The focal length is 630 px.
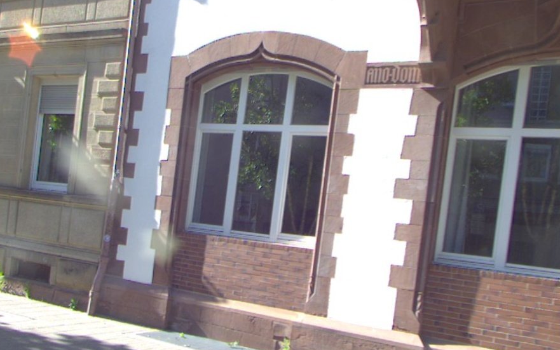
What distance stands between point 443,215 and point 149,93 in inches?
175

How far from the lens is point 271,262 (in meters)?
7.85

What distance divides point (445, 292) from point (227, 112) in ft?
19.0

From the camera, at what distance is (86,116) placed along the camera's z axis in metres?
9.59

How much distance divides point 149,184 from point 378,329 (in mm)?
3818

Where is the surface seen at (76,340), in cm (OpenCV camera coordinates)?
(-237, 185, 700)

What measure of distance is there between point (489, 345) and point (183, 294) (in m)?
3.95

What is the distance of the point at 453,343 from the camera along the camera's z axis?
6.69m

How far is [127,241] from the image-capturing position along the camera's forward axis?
882 centimetres

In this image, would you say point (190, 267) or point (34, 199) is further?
point (34, 199)

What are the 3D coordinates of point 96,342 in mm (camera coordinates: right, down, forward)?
(-2139, 1875, 7024)

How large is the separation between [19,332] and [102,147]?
3.13 metres

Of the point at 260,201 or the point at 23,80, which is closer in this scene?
the point at 23,80

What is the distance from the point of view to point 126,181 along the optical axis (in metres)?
9.05

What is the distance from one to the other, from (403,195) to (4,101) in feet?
23.2

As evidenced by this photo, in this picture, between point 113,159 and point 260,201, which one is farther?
point 260,201

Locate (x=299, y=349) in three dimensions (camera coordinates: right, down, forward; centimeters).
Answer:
(23, 198, 728)

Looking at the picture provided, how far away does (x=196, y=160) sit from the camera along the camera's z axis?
29.0 feet

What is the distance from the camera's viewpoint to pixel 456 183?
757 cm

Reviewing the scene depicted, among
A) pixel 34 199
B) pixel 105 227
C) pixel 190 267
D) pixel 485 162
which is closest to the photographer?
pixel 190 267

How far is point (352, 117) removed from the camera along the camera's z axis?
7518mm

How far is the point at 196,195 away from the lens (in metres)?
8.78

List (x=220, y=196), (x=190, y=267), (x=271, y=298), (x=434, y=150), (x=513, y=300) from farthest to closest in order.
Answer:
(x=220, y=196), (x=190, y=267), (x=271, y=298), (x=434, y=150), (x=513, y=300)
